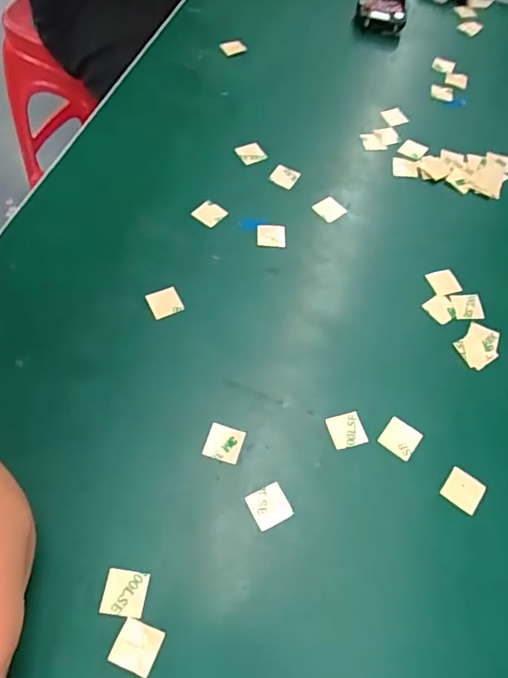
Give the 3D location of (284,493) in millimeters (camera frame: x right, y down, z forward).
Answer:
(13, 65, 218)

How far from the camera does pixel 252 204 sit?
304 millimetres

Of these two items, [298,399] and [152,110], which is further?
[152,110]

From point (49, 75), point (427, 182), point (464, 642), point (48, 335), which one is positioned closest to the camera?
point (464, 642)

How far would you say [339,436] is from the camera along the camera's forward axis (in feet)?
0.764

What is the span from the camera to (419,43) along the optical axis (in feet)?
1.305

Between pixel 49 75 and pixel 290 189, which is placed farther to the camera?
pixel 49 75

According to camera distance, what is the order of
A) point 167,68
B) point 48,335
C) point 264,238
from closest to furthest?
point 48,335, point 264,238, point 167,68

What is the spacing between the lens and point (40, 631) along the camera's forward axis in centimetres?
18.4

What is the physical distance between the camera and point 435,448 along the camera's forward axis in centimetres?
23.4

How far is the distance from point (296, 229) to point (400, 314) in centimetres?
7.5

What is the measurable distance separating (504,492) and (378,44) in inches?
13.41

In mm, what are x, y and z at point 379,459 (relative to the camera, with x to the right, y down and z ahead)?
(55, 54, 229)

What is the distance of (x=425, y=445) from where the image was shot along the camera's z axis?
0.234m

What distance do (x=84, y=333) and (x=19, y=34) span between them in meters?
0.816

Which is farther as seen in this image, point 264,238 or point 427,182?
point 427,182

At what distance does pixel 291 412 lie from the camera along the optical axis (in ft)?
0.776

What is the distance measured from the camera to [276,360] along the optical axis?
251 mm

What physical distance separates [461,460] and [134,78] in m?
0.321

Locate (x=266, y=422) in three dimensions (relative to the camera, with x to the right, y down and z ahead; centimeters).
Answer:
(0.6, 3.8, 23.3)

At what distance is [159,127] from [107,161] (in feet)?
0.158

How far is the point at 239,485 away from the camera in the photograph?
21.8 cm

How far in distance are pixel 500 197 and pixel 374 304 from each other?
0.124 metres
